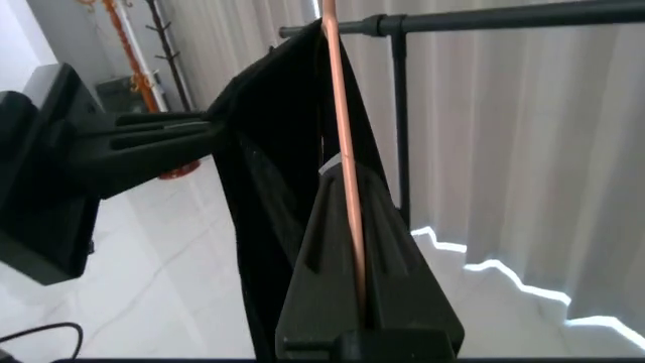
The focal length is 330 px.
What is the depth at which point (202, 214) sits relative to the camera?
217.2 centimetres

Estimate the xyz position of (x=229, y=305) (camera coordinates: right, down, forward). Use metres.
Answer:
(-0.417, 0.564, 1.484)

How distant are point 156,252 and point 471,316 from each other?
170.6 cm

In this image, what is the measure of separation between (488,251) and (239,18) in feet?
6.42

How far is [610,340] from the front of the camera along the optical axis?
1075 mm

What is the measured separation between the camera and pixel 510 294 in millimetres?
1295

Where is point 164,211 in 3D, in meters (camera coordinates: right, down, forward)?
(-1.114, 0.213, 2.322)

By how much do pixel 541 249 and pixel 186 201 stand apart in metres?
2.15

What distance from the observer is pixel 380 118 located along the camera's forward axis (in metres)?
1.54

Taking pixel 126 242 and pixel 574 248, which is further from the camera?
pixel 126 242

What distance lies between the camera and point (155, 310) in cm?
155.0

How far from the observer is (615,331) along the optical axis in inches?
42.96

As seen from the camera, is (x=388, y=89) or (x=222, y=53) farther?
(x=222, y=53)

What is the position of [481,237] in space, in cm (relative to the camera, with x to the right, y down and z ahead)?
(68.5, 23.9, 138.7)

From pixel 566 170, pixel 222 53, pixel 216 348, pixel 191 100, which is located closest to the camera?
pixel 566 170

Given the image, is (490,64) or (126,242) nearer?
(490,64)

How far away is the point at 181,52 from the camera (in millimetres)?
3216

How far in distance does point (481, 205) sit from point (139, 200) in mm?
2413

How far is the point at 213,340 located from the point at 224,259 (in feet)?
1.57

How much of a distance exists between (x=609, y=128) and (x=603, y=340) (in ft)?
2.38

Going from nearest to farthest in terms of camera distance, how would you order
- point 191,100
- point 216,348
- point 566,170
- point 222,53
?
point 566,170 → point 216,348 → point 222,53 → point 191,100

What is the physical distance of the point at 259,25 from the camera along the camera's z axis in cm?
195.2

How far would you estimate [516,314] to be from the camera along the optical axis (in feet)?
4.01
